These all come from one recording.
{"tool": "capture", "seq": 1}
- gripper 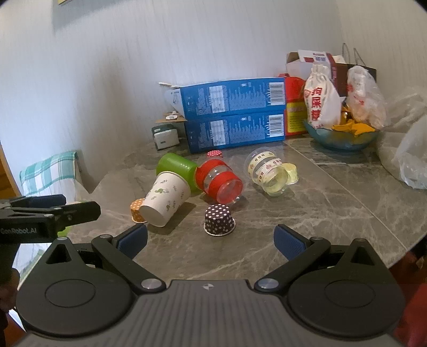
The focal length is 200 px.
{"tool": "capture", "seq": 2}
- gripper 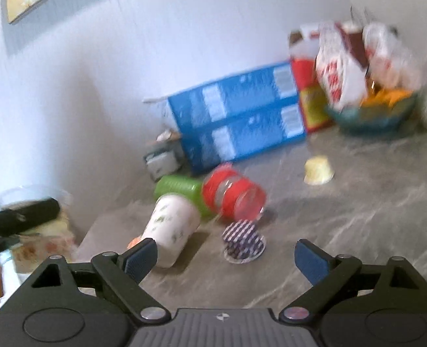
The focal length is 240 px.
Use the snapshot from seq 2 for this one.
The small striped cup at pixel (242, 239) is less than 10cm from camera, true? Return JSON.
{"answer": false}
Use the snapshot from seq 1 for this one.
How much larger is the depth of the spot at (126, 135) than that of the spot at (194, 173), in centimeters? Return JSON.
{"answer_cm": 41.2}
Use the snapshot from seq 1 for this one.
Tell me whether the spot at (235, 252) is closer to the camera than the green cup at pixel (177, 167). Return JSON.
{"answer": true}
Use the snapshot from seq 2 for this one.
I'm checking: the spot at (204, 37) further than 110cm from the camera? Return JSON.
{"answer": false}
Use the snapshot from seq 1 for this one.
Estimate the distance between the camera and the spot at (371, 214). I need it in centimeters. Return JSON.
{"answer_cm": 24.8}
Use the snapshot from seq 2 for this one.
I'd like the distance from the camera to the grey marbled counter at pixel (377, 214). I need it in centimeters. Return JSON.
{"answer_cm": 23.0}
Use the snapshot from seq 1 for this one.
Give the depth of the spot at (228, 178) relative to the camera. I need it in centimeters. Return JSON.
{"answer_cm": 32.2}
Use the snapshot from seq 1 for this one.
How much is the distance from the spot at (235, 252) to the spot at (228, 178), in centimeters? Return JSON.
{"answer_cm": 12.1}
